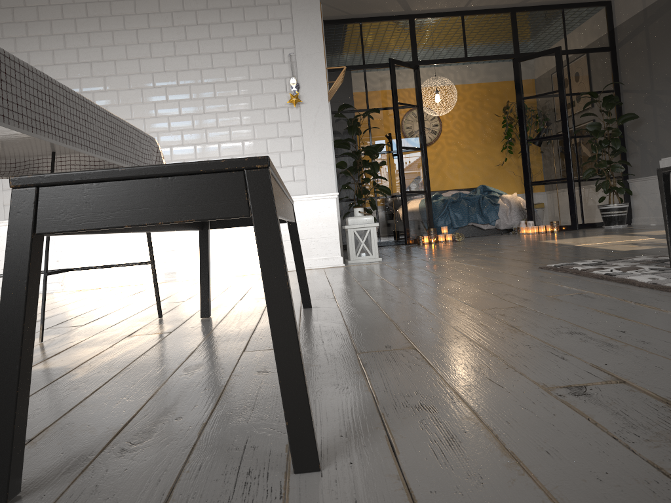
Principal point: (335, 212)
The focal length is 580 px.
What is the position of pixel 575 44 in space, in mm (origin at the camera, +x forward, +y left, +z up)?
(7701, -3181, 2229)

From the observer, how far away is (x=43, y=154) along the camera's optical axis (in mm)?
2447

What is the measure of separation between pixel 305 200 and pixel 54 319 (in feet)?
7.47

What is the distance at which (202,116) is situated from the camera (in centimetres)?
464

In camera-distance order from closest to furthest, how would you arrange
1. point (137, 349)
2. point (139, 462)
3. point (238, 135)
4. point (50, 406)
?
point (139, 462), point (50, 406), point (137, 349), point (238, 135)

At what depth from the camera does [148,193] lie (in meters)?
0.87

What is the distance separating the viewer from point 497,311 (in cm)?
198

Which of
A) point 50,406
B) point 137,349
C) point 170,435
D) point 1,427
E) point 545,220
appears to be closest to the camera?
point 1,427

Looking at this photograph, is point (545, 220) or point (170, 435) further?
point (545, 220)

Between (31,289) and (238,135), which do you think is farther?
(238,135)

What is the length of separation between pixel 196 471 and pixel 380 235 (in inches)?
264

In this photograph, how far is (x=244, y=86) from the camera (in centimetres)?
466

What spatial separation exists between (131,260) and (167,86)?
1.43m

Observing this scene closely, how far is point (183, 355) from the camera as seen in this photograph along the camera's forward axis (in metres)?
1.68

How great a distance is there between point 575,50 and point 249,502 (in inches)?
318

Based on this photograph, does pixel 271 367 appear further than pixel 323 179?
No

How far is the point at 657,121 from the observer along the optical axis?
22.8 feet

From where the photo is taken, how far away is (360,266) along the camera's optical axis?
4464 millimetres

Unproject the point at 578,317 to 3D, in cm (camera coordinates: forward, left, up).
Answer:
(175, -73, -32)

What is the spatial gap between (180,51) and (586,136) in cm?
548

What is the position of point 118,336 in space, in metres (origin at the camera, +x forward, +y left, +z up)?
(2.14, 0.80, -0.46)

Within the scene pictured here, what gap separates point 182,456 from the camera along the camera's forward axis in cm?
91

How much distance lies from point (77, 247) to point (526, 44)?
605cm
